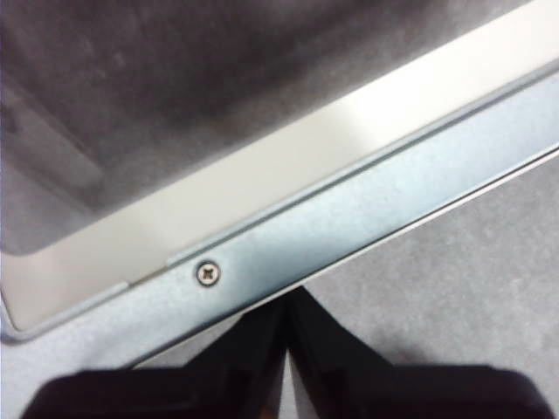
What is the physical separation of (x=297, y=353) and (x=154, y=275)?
0.047m

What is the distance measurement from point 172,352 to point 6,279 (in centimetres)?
7.8

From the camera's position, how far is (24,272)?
134mm

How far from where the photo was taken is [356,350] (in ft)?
0.276

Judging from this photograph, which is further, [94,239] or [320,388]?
[94,239]

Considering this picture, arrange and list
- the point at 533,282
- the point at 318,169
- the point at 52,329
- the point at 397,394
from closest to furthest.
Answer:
the point at 397,394
the point at 52,329
the point at 318,169
the point at 533,282

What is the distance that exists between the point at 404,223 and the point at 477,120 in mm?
37

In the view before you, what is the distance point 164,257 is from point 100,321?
26 mm

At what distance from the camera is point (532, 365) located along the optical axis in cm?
23.9

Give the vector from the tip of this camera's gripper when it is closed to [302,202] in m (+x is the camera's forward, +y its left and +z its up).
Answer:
(-0.010, -0.004, 0.032)

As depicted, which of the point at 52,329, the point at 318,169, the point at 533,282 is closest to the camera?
the point at 52,329

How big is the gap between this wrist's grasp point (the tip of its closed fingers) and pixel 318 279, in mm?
100

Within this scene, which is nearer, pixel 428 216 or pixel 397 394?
pixel 397 394

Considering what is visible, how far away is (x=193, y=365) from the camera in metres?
0.077

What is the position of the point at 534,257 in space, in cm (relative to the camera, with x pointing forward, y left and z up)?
(22.9, -14.2, -2.7)

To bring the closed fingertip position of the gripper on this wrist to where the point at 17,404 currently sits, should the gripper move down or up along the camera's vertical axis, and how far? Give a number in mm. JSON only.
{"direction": "down", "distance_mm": 23}

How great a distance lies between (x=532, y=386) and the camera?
0.179ft

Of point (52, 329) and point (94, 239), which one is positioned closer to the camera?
point (52, 329)

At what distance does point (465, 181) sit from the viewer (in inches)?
4.43

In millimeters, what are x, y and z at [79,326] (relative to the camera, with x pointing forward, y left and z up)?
(109, 56, -32)

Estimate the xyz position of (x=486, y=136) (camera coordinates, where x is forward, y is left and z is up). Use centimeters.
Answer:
(11.4, -5.7, 2.1)

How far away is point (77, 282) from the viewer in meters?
0.129

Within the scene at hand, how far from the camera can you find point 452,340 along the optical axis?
0.234 meters

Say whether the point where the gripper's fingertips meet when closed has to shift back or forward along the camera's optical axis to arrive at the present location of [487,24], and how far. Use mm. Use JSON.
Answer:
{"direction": "forward", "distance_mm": 21}

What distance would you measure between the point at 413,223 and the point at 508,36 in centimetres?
8.2

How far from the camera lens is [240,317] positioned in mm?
112
